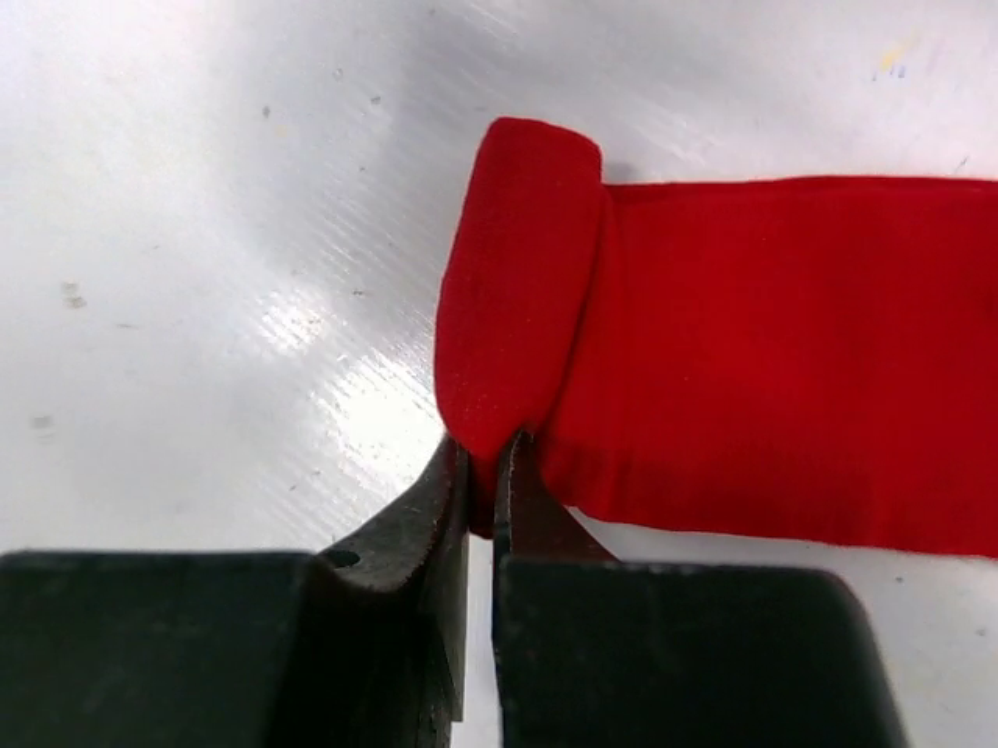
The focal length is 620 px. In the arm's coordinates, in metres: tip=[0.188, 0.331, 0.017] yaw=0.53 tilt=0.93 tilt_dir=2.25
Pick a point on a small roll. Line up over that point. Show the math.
Small roll: at (516, 267)
Spot straight below the gripper: (498, 443)
Error right in the image ≈ 0.009 m
Error up in the image ≈ 0.040 m
Image right, in the arm's axes = (cos(yaw), sin(yaw)) = (cos(0.53), sin(0.53)) = (0.863, 0.506)
Image up, in the arm's axes = (-sin(yaw), cos(yaw)) = (-0.506, 0.863)
Move = error right × image right + error up × image up = 0.009 × (0.863, 0.506) + 0.040 × (-0.506, 0.863) = (-0.012, 0.039) m
Goal = tip + move = (0.188, 0.331) + (-0.012, 0.039) = (0.176, 0.370) m
Length of the move = √((-0.012)² + 0.039²) = 0.041 m
Lined up already (within 0.02 m)? 0.041 ≥ 0.02, so no
